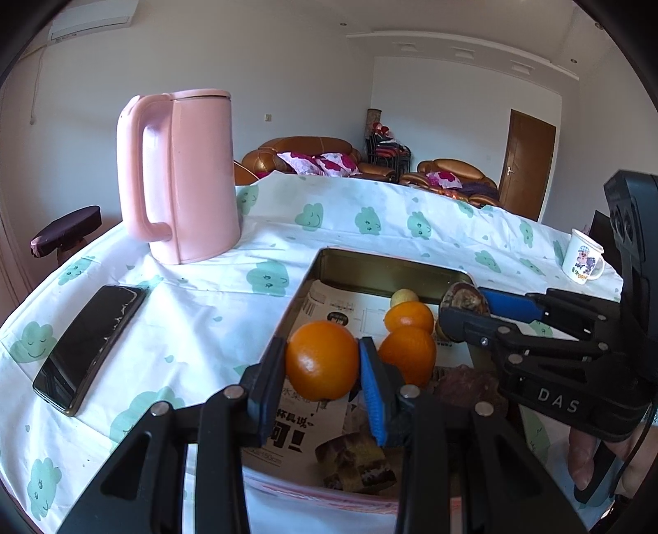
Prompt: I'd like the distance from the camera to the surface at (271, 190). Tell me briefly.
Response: Somewhere near 15.9 inches.

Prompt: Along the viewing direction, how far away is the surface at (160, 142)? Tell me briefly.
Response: Around 7.9 inches.

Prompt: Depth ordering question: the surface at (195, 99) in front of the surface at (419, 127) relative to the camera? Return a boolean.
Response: true

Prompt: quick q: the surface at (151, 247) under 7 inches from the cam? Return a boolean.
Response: false

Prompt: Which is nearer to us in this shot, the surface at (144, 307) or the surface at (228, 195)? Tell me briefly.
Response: The surface at (144, 307) is closer.

